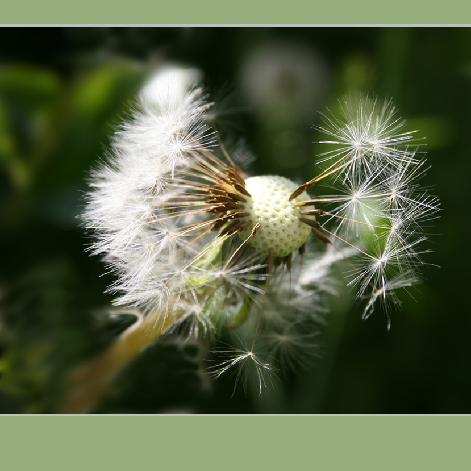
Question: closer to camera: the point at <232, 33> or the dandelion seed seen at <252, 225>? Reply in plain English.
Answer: Closer: the dandelion seed seen at <252, 225>

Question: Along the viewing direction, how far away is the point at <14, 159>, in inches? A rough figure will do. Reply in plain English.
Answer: Depth: 3 inches.

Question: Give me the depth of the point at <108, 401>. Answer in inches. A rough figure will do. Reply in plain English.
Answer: Around 3 inches.

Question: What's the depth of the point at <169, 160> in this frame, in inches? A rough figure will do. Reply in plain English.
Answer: Approximately 2 inches.

